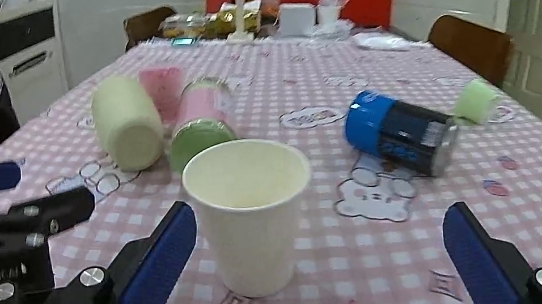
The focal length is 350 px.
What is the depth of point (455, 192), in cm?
32.4
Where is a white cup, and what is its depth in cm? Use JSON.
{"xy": [248, 214], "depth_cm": 16.5}
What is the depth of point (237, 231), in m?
0.171
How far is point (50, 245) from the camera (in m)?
0.213
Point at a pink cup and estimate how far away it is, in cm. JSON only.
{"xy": [163, 84], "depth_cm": 42.1}
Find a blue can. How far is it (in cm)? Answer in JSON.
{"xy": [411, 135], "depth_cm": 33.5}
